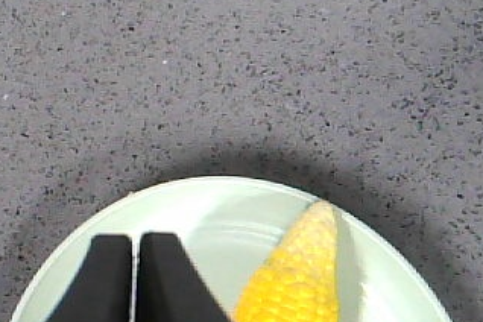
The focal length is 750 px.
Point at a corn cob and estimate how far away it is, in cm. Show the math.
Pixel: (286, 313)
Edge pixels: (244, 290), (338, 307)
Size in the image = sqrt((338 - 244)^2 + (307 - 290)^2) = 96 px
Real size: about 3.7 cm
Depth = focal length * real size / size in the image = 750 * 3.7 / 96 = 28.9 cm
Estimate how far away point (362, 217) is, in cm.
33.4
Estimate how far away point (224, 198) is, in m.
0.34
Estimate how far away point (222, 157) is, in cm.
35.4
